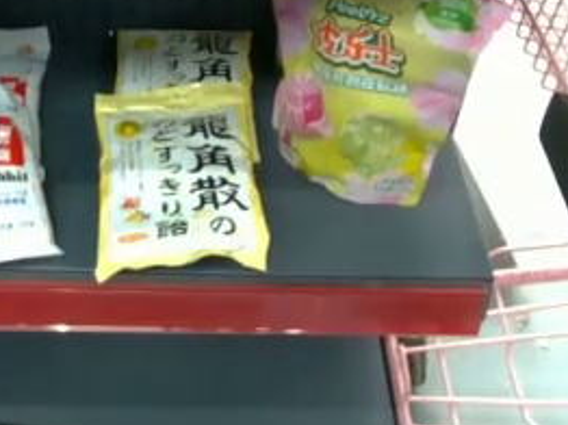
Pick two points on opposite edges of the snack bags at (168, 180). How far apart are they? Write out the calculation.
Physical size ≈ 11.6 cm
Opposite edges: (103, 185), (252, 174)
Apparent size = √((252 - 103)² + (185 - 174)²) = 149 px
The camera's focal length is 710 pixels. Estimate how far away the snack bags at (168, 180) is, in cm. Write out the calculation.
Depth = focal length × physical size / apparent size = 710 × 11.6 / 149 = 55.3 cm
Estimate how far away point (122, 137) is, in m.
0.58
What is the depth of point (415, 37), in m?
0.48
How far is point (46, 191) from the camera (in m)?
0.57
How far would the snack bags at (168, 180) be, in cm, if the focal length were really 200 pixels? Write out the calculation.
Depth = focal length × physical size / apparent size = 200 × 11.6 / 149 = 15.6 cm
